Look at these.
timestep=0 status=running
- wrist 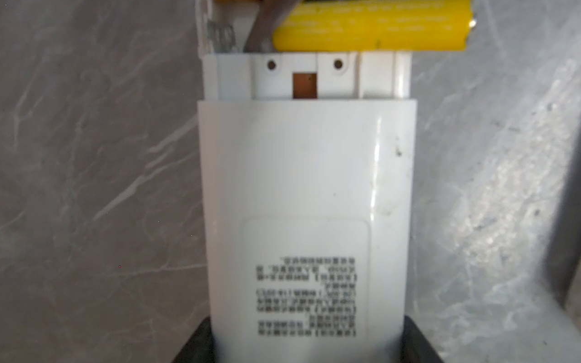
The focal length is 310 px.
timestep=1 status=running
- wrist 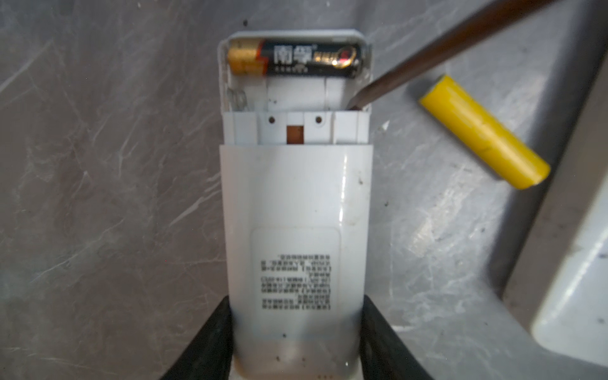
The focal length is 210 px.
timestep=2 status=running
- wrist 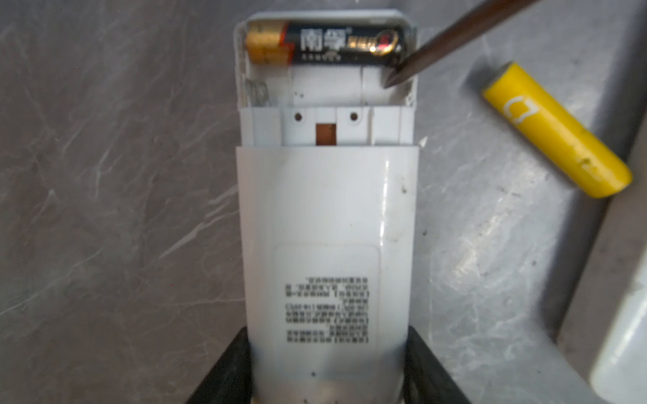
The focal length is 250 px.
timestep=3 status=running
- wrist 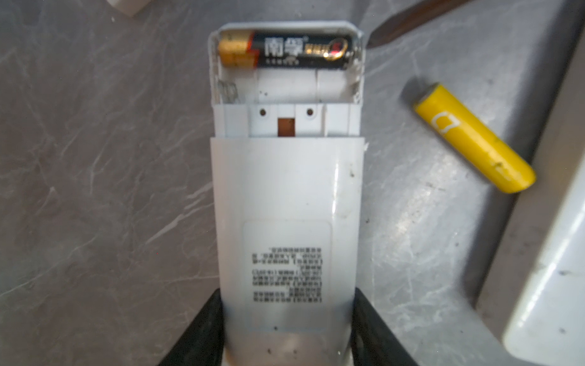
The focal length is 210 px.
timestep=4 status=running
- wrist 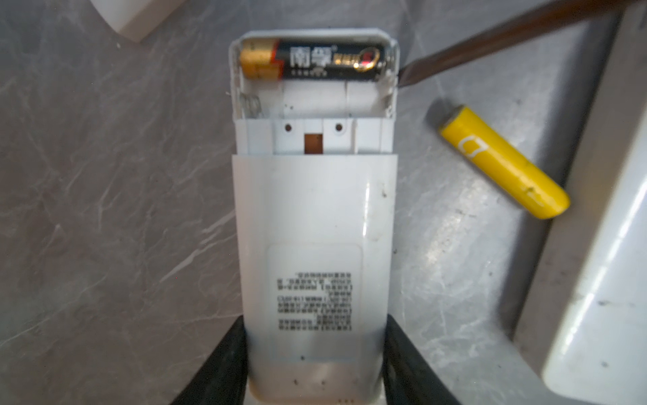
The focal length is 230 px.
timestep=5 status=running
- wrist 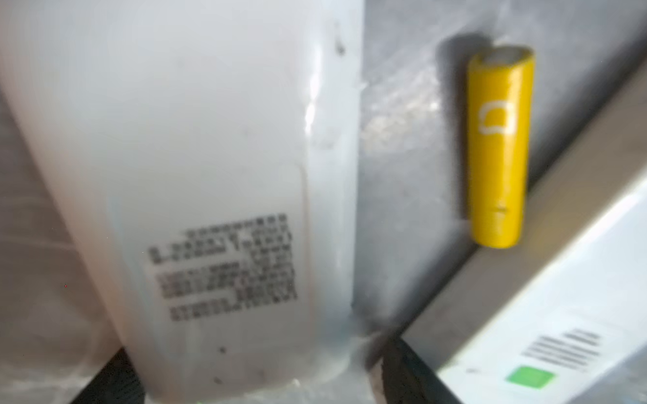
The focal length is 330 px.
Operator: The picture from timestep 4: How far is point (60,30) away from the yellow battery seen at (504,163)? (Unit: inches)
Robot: 7.1 inches
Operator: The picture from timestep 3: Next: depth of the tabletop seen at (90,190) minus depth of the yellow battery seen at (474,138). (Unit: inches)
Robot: 1.9 inches
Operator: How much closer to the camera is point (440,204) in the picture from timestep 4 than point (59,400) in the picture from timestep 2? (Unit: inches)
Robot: 3.6 inches
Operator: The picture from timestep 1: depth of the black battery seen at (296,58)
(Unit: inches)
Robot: 2.6 inches
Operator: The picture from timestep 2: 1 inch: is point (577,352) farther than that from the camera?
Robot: yes
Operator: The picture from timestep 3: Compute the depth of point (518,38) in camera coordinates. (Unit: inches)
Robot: 2.7 inches
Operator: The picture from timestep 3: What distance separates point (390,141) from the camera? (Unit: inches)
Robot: 3.2 inches
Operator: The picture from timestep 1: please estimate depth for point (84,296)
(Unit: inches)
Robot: 6.7 inches
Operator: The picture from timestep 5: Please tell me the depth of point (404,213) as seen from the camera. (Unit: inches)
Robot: 3.5 inches
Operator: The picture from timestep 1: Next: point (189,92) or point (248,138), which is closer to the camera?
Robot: point (248,138)
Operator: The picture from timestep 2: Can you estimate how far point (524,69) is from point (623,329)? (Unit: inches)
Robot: 2.8 inches
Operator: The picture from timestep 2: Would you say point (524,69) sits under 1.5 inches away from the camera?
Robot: no
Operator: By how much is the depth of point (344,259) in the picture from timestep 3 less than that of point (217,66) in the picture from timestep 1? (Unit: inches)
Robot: 0.8 inches
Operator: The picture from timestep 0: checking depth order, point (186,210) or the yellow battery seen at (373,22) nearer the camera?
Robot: the yellow battery seen at (373,22)
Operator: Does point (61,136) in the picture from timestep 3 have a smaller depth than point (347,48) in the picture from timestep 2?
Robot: no
